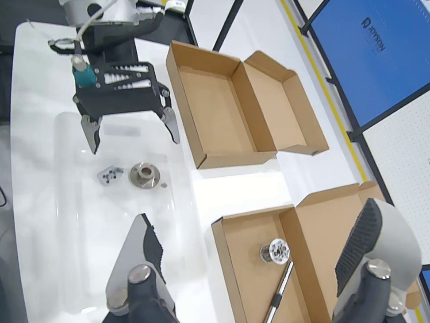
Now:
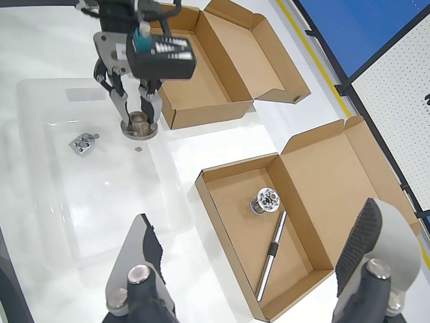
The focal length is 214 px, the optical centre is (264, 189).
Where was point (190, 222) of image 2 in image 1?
[202, 270]
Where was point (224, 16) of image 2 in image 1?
[260, 68]
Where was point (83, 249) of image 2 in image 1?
[95, 284]
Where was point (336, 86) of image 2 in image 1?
[348, 133]
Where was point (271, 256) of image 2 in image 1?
[274, 307]
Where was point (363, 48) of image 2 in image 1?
[377, 102]
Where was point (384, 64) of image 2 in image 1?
[395, 119]
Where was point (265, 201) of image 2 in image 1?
[276, 252]
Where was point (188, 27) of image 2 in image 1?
[225, 73]
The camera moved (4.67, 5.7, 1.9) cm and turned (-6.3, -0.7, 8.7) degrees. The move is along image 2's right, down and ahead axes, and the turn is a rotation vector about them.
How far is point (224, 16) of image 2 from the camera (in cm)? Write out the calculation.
In image 1: (260, 68)
Lens distortion: too large to triangulate
Estimated depth: about 60.7 cm
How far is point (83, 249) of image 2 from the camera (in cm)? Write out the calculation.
In image 1: (95, 284)
Lens distortion: too large to triangulate
Estimated depth: about 33.3 cm
